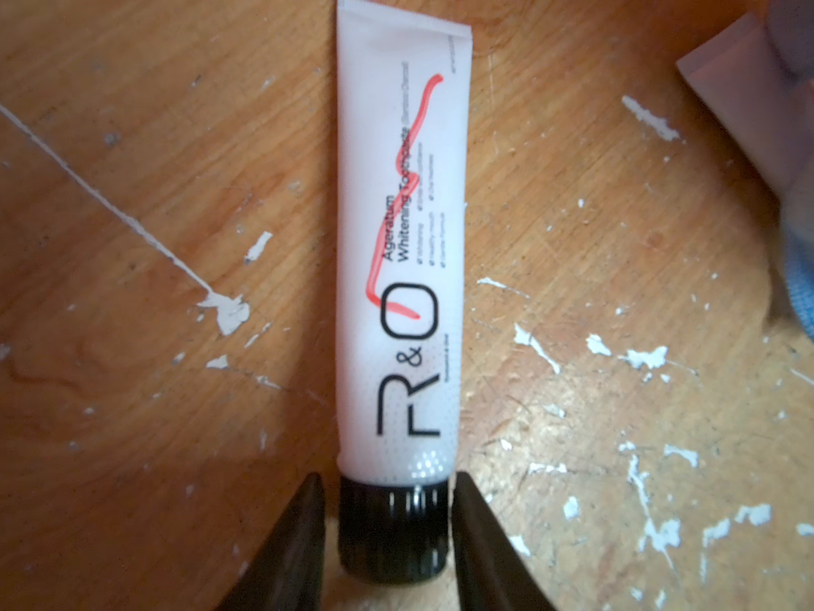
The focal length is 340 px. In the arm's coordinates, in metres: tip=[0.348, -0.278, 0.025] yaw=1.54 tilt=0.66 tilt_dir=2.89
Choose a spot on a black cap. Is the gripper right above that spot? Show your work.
Black cap: pixel (391, 528)
Spot straight below the gripper: (384, 491)
Offset right in the image ≈ -0.001 m
Offset up in the image ≈ -0.002 m
Image right, in the arm's axes = (cos(yaw), sin(yaw)) = (cos(1.54), sin(1.54)) = (0.031, 1.000)
Image up, in the arm's axes = (-sin(yaw), cos(yaw)) = (-1.000, 0.031)
Move = offset right × image right + offset up × image up = -0.001 × (0.031, 1.000) + (-0.002) × (-1.000, 0.031) = (0.002, -0.001) m
Target = tip + move = (0.348, -0.278) + (0.002, -0.001) = (0.350, -0.279) m
Distance to move = √(0.002² + (-0.001)²) = 0.002 m
Lined up (within 0.02 m)? 0.002 < 0.02, so yes
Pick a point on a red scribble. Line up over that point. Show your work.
Red scribble: pixel (399, 174)
Spot straight below the gripper: (384, 491)
Offset right in the image ≈ 0.003 m
Offset up in the image ≈ 0.081 m
Image right, in the arm's axes = (cos(yaw), sin(yaw)) = (cos(1.54), sin(1.54)) = (0.031, 1.000)
Image up, in the arm's axes = (-sin(yaw), cos(yaw)) = (-1.000, 0.031)
Move = offset right × image right + offset up × image up = 0.003 × (0.031, 1.000) + 0.081 × (-1.000, 0.031) = (-0.081, 0.006) m
Target = tip + move = (0.348, -0.278) + (-0.081, 0.006) = (0.267, -0.272) m
Distance to move = √((-0.081)² + 0.006²) = 0.081 m
Lined up before the move (within 0.02 m)? 0.081 ≥ 0.02, so no
